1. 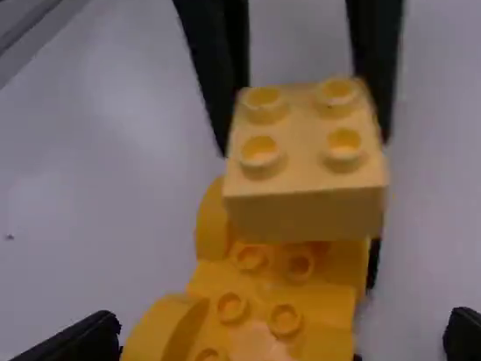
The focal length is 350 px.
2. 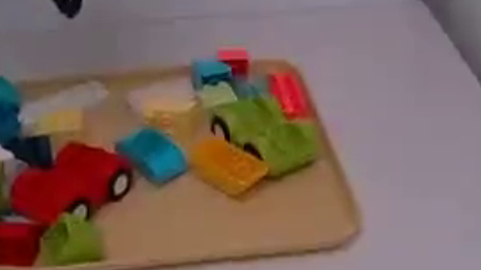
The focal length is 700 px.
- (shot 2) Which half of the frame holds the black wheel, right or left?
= left
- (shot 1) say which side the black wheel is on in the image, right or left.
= right
